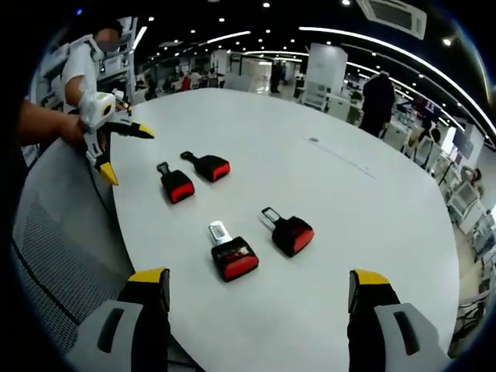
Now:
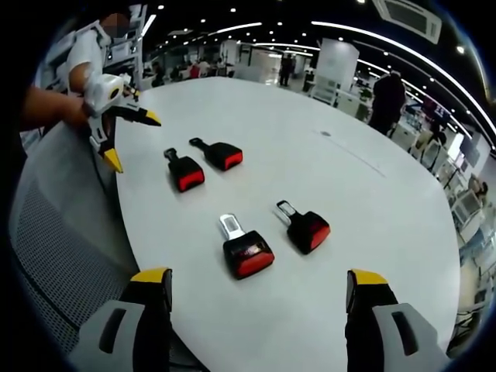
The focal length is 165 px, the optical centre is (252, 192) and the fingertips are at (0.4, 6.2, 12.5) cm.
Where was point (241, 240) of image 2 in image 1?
[227, 245]
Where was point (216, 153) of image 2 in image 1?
[205, 165]
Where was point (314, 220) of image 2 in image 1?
[297, 224]
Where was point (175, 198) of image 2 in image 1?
[168, 209]
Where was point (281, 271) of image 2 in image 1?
[267, 274]
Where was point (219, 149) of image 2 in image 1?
[208, 162]
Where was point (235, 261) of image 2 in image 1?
[222, 265]
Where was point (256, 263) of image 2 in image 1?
[242, 267]
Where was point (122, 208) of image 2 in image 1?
[119, 219]
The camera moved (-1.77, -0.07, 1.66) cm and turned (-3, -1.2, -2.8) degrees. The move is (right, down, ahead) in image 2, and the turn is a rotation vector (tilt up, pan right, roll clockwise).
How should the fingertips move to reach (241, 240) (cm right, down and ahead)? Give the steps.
In image 1: (227, 245)
Lens distortion: too large to triangulate
Depth by eye ≈ 19.1 cm
Right of the camera = (x − centre x) × depth ÷ focal length = (241 − 252) × 19.1 ÷ 165 = -1.3 cm
Down from the camera = (y − centre y) × depth ÷ focal length = (240 − 192) × 19.1 ÷ 165 = 5.6 cm
From the fingertips = (right, down, depth) − fingertips = (-1.3, 5.6, 19.1) − (0.4, 6.2, 12.5) = (-1.7, -0.6, 6.6) cm
Between the fingers? no
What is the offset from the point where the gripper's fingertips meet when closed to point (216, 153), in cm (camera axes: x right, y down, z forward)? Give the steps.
In image 1: (205, 165)
Lens distortion: small
Corrected for the turn = (205, 165) rotated by (3, 1.2, 2.8) degrees = (210, 154)
Shift in x = 210 − 216 = -6 px, too small to triangulate
Depth by eye ≈ 31.3 cm
Right of the camera ≈ -7.1 cm
Down from the camera ≈ -7.7 cm
From the fingertips = (right, down, depth) − fingertips = (-7.1, -7.7, 31.3) − (0.4, 6.2, 12.5) = (-7.5, -13.9, 18.8) cm
Between the fingers? no
